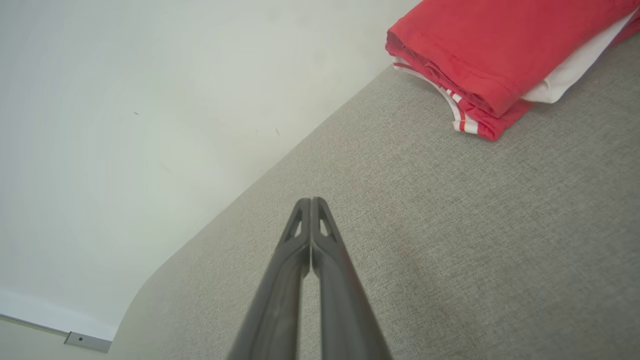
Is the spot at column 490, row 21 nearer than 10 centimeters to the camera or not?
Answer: No
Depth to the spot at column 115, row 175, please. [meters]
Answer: 0.578
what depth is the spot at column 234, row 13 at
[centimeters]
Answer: 44.2
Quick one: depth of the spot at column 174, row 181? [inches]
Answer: 23.9
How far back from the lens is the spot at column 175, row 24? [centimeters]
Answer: 43.9
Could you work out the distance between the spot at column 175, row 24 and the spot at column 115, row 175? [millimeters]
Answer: 374
